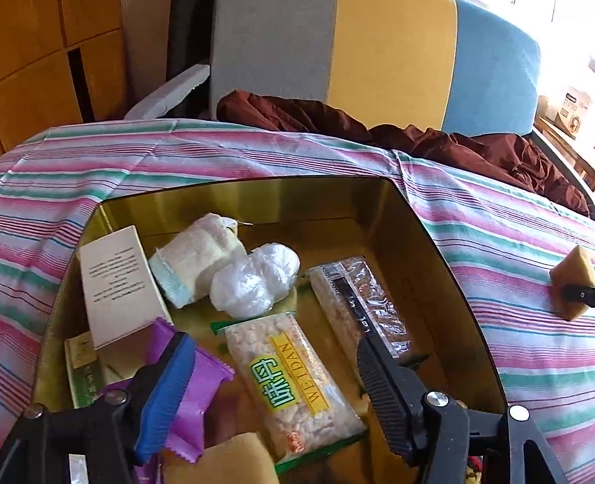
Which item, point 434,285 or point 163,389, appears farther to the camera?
point 434,285

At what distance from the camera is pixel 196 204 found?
0.26 m

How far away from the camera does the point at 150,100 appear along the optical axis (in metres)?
0.59

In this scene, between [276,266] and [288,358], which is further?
[276,266]

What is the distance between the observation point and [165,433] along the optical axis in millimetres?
70

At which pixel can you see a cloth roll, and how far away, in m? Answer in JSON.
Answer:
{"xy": [196, 260], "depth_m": 0.206}

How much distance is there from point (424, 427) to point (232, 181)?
0.758 feet

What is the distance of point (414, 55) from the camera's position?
0.73 meters

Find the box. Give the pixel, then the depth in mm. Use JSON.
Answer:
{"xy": [464, 306], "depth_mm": 178}

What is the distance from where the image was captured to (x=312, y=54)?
775 mm

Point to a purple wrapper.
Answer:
[191,385]

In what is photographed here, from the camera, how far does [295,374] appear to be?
6.50 inches

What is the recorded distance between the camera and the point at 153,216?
0.837 feet

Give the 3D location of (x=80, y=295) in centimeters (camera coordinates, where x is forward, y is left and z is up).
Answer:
(18.3, 16.3, -3.9)

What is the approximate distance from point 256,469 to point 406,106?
3.148 ft

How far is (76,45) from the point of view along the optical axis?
67.2 cm

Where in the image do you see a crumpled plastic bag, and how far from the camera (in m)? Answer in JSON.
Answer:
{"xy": [255, 277], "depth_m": 0.203}

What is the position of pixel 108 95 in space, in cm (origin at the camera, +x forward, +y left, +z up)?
(92.8, 73.5, 60.0)

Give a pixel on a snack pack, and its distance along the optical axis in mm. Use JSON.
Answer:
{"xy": [294, 385], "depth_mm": 159}

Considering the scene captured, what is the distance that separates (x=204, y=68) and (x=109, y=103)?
48.5 cm

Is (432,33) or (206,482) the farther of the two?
(432,33)

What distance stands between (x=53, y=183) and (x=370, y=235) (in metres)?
0.44

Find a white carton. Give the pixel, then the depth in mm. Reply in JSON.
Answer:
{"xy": [120, 284], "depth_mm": 168}
